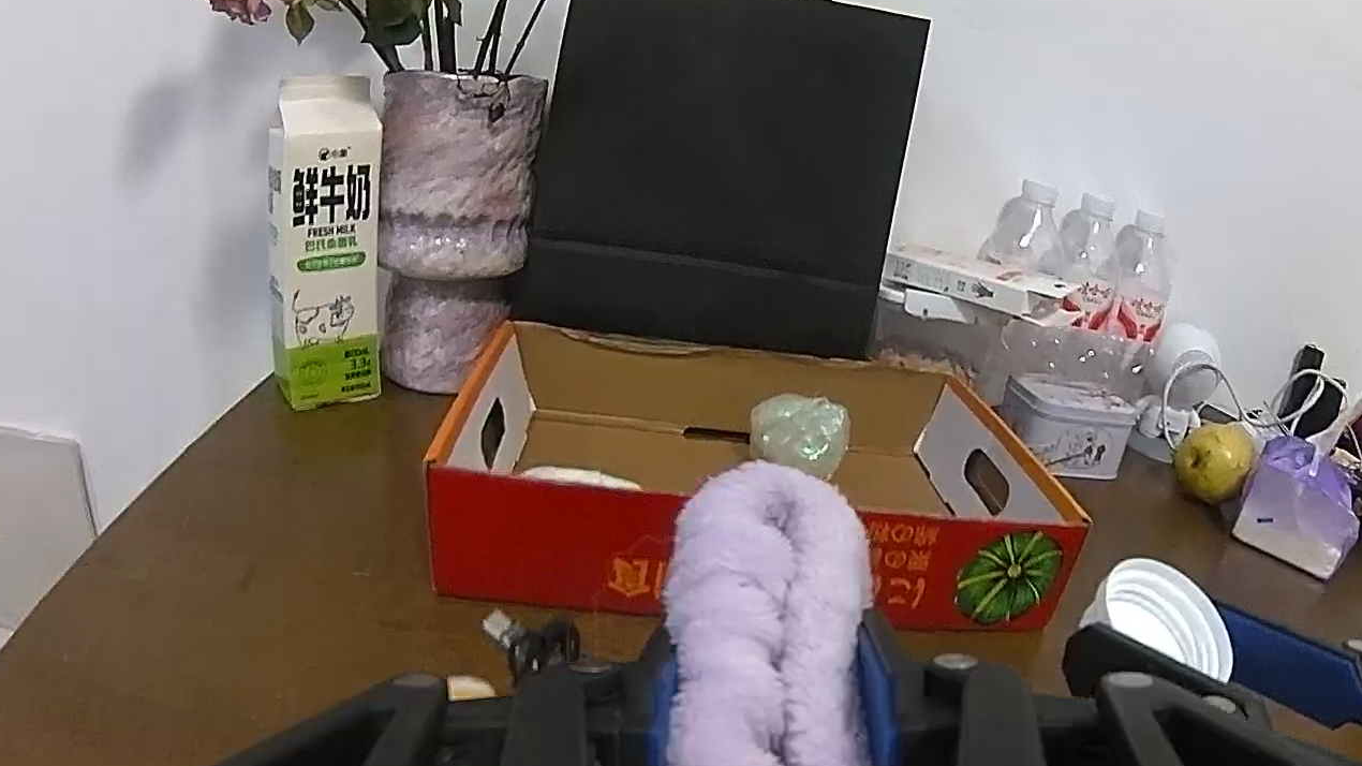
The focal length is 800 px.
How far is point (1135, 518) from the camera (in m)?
0.580
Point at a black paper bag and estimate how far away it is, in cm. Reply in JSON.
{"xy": [723, 180], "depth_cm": 53.7}
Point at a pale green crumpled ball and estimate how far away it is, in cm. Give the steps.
Location: (800, 435)
Edges: (750, 416), (849, 446)
Size in the image = √((849 - 750)² + (446 - 416)²) = 103 px
Physical size ≈ 6.7 cm
Distance from the camera = focal length × physical size / size in the image = 800 × 6.7 / 103 = 52.0 cm
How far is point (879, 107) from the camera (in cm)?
52.0
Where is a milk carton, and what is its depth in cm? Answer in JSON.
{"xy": [326, 245], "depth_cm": 47.4}
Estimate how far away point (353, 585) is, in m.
0.349
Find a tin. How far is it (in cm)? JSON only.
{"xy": [1066, 427], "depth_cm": 61.6}
